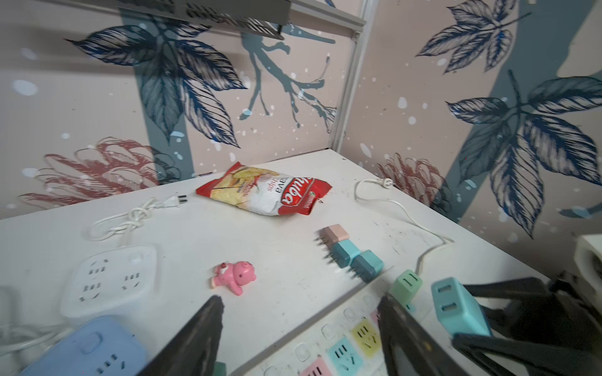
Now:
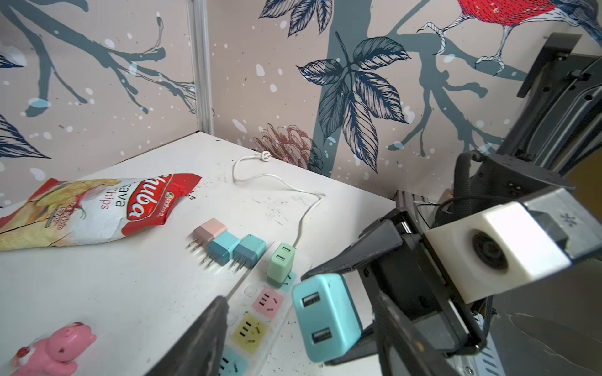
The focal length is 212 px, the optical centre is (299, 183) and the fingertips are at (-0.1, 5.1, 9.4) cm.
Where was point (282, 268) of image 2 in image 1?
[409, 293]
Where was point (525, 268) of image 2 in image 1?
out of view
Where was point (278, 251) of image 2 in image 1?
[404, 275]
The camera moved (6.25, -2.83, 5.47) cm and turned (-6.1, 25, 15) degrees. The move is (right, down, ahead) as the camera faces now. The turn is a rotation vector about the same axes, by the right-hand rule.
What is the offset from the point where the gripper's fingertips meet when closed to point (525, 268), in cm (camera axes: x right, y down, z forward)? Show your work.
Same point in image 1: out of view, so can't triangulate
Estimated depth ≈ 9.3 cm
Right of the camera ≈ 10.0 cm
Down from the camera ≈ 3.5 cm
From the fingertips = (right, down, depth) - fingertips = (10.0, 3.5, 9.3) - (-0.1, 5.1, 9.4) = (10.1, -1.6, -0.1) cm
Would the fingertips close on that exact spot? no
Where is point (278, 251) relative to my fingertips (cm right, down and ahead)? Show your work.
Same point in image 1: (404, 275)
Lens distortion: small
With the camera's turn undone = (404, 275) rotated by (6.1, -25, -15) degrees = (317, 226)
Parallax in x = 317 - 278 = 39 px
Pixels from centre = 317 - 299 = 18 px
Depth = (focal length · move right - pixels from centre · move ahead) / parallax = (212 · 6.25 - 18 · 5.47) / 39 = (1325 - 98.46) / 39 = 1226.54 / 39 = 31.4 cm
Right of the camera ≈ -3.1 cm
Down from the camera ≈ 9.4 cm
From the fingertips = (right, down, depth) - fingertips = (-3.1, 9.4, 31.4) - (-0.1, 5.1, 9.4) = (-3.0, 4.3, 22.0) cm
Would the fingertips close on that exact spot? no
